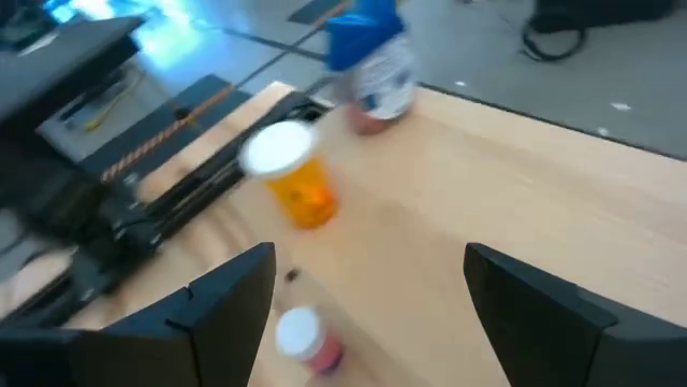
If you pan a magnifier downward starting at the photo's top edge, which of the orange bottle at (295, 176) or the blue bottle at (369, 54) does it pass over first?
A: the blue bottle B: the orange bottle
A: the blue bottle
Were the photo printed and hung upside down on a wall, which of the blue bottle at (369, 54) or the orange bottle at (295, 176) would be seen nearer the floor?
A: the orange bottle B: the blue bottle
B: the blue bottle
